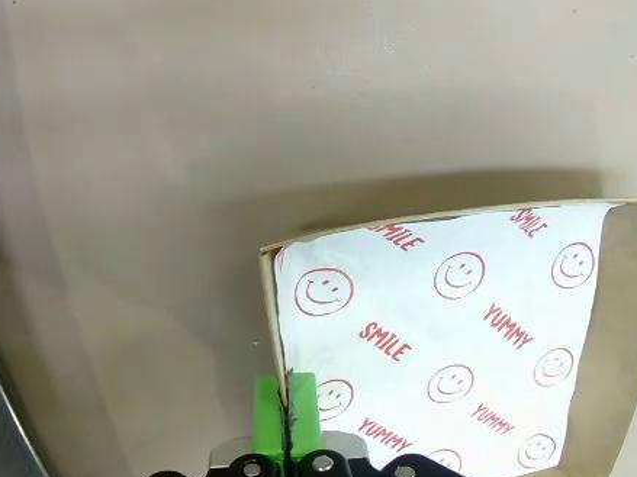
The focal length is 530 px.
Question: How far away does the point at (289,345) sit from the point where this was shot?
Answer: Roughly 16.6 cm from the viewpoint.

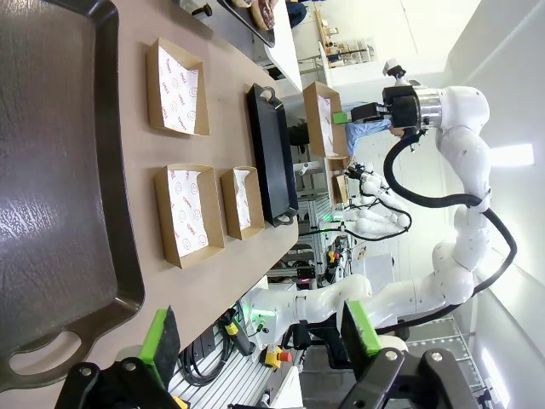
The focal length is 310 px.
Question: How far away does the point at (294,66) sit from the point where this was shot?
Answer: Roughly 159.4 cm from the viewpoint.

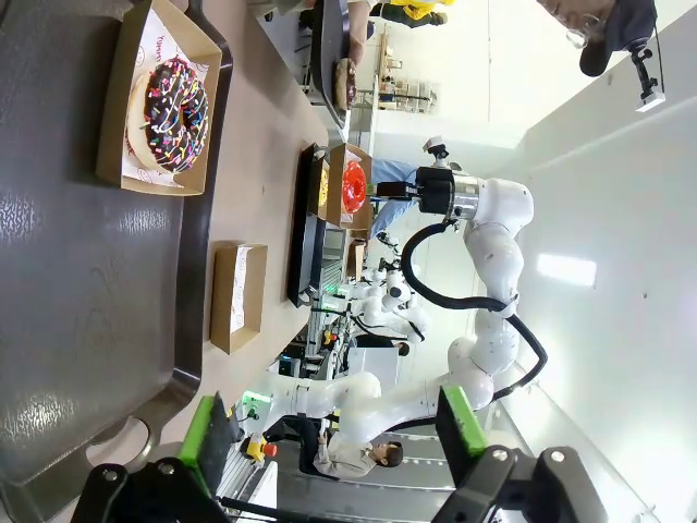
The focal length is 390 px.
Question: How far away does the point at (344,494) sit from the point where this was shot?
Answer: Roughly 372.8 cm from the viewpoint.

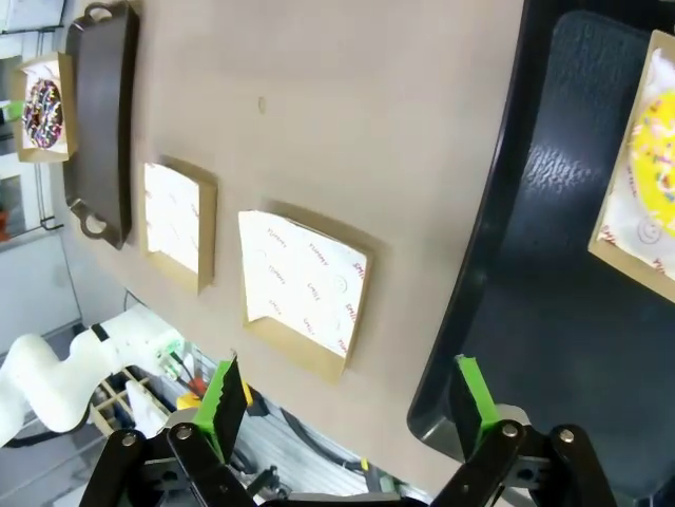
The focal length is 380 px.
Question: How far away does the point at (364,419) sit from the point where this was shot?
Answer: Roughly 38.5 cm from the viewpoint.

